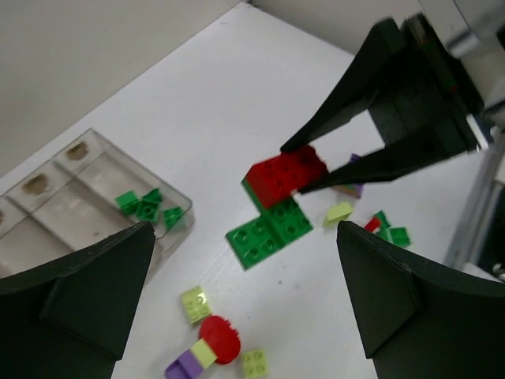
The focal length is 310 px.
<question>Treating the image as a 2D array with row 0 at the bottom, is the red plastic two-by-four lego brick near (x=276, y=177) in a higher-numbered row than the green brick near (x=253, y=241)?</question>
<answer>yes</answer>
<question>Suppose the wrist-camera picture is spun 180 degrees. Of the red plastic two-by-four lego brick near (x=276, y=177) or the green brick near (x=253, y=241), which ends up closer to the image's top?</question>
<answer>the green brick</answer>
